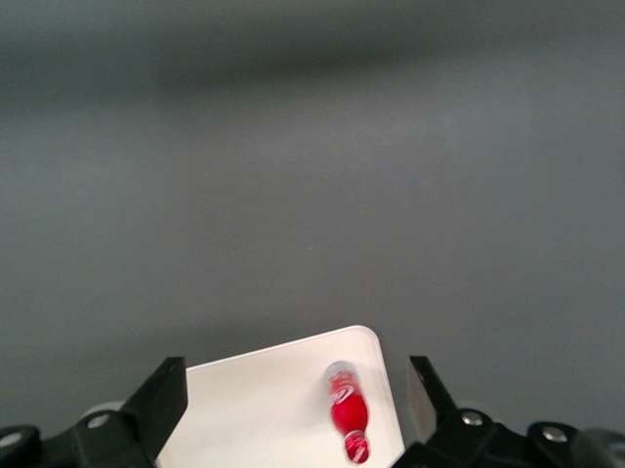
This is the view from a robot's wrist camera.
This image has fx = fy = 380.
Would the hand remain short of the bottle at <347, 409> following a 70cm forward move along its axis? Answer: nope
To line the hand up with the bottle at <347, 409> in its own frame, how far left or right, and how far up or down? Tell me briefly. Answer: You'd move 5cm to the right and 21cm down.
